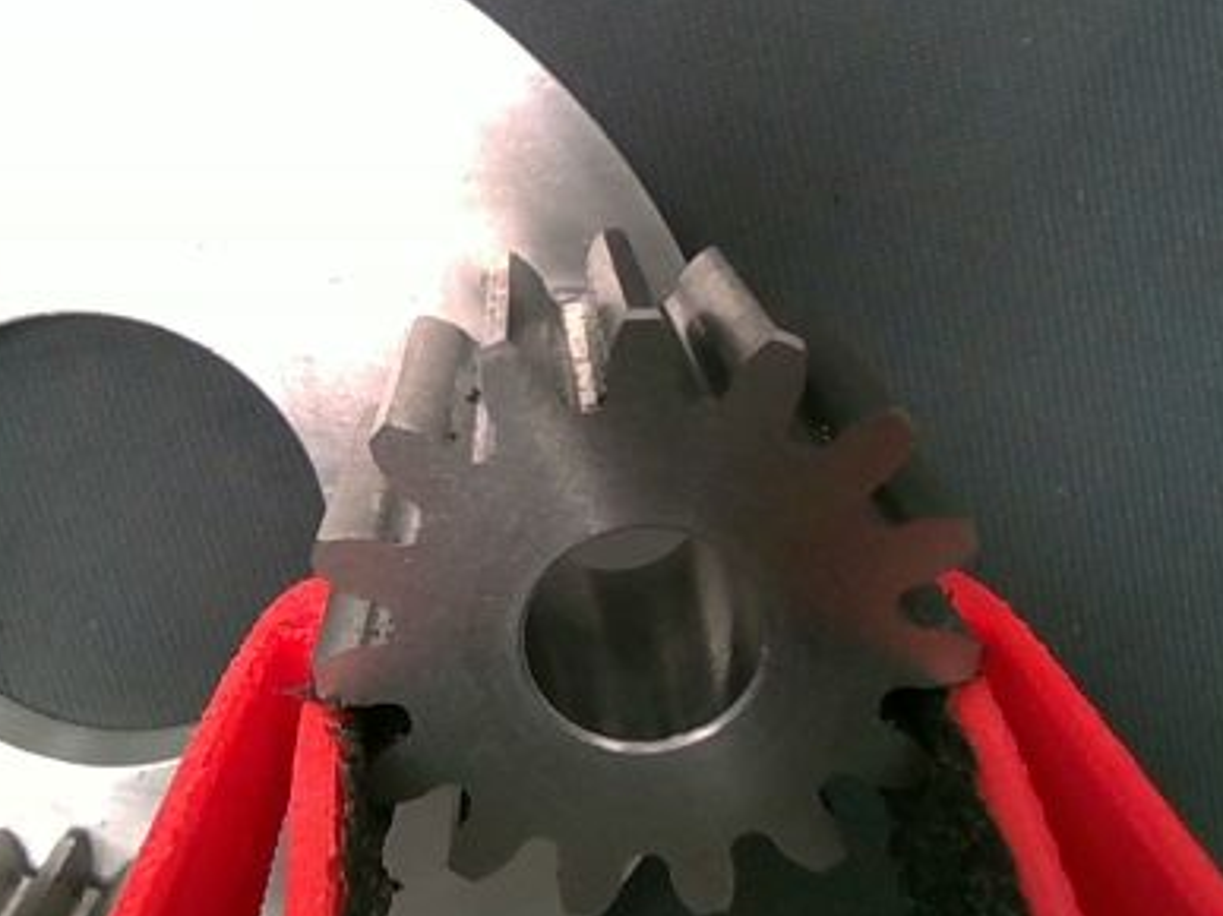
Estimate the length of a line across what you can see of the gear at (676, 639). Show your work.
True size ≈ 3.7 cm
Edge pixels: (393, 390), (832, 775)
Apparent size = sqrt((832 - 393)^2 + (775 - 390)^2) = 584 px
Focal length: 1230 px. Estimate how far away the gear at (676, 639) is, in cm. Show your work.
Depth = focal length * true size / apparent size = 1230 * 3.7 / 584 = 7.8 cm
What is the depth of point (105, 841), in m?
0.132
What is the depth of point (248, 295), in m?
0.122
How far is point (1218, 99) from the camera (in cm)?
12.7
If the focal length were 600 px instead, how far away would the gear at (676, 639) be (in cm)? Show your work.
Depth = focal length * true size / apparent size = 600 * 3.7 / 584 = 3.8 cm
